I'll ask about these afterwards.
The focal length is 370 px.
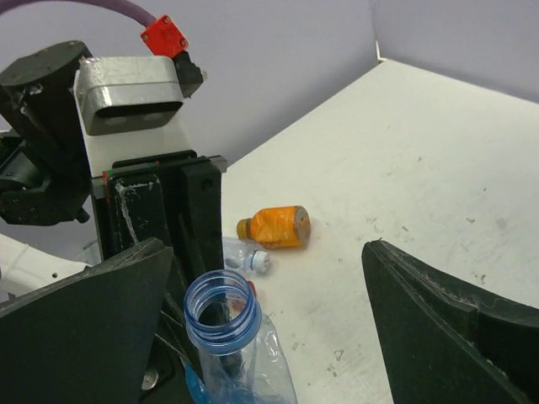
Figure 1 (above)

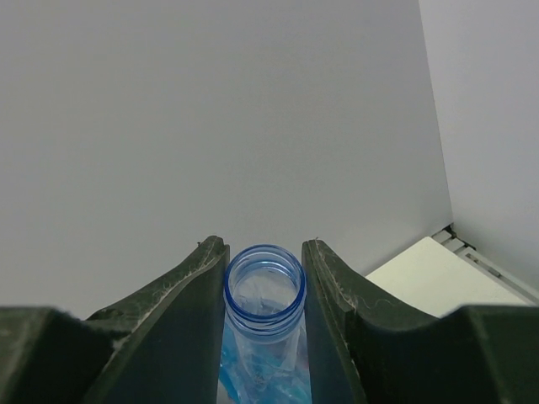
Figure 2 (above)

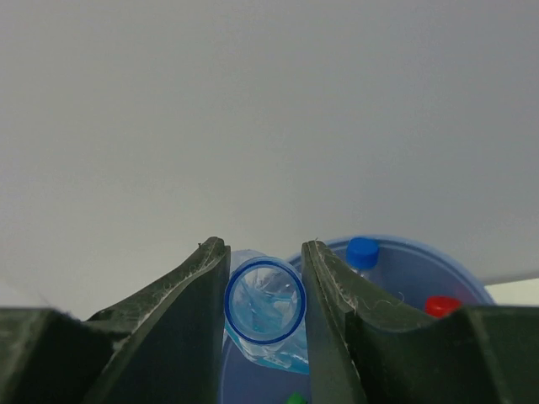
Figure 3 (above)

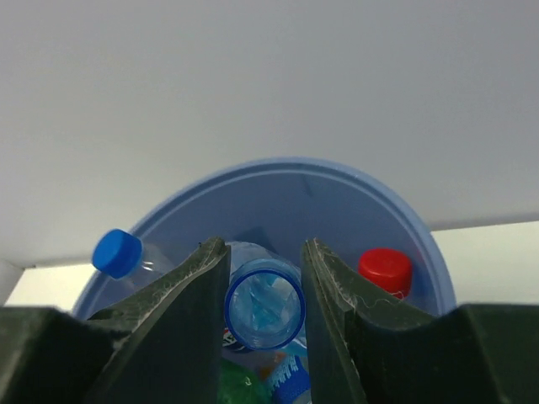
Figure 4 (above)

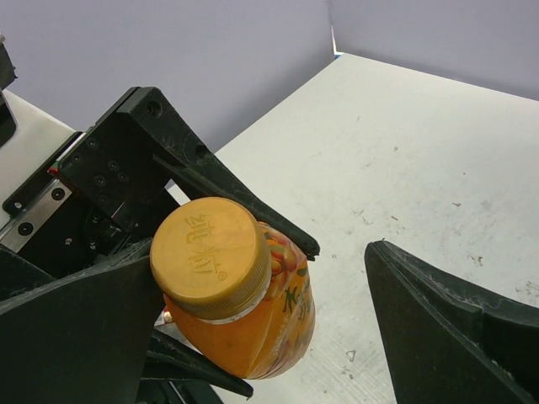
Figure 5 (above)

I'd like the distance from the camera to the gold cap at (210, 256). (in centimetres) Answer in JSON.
{"value_cm": 11}
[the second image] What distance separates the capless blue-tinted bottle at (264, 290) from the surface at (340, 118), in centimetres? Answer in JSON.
{"value_cm": 40}
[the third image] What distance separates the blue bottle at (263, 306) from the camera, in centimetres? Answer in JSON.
{"value_cm": 13}
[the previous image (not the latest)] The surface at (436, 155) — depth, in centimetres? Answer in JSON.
{"value_cm": 40}
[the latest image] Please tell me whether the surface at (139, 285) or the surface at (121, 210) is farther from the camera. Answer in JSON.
{"value": "surface at (121, 210)"}
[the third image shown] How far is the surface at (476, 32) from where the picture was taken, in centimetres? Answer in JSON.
{"value_cm": 33}
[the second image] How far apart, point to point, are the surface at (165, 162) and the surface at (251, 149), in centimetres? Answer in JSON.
{"value_cm": 11}
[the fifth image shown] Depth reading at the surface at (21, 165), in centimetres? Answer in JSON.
{"value_cm": 16}
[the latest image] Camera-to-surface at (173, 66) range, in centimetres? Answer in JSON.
{"value_cm": 67}
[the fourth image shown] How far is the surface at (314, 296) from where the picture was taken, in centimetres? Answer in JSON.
{"value_cm": 10}
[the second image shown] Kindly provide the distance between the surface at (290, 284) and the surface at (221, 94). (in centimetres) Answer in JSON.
{"value_cm": 34}
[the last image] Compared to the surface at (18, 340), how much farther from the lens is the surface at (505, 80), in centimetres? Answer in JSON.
{"value_cm": 59}
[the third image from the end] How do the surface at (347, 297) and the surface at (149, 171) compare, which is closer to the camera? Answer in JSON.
{"value": "surface at (347, 297)"}
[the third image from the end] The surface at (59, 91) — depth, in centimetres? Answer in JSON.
{"value_cm": 44}
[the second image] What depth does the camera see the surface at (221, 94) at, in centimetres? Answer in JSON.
{"value_cm": 43}
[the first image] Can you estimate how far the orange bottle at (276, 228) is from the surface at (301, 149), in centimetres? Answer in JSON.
{"value_cm": 25}
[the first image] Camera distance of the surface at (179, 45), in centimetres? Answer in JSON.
{"value_cm": 19}
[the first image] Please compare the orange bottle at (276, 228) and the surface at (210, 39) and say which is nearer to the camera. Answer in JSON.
{"value": "orange bottle at (276, 228)"}
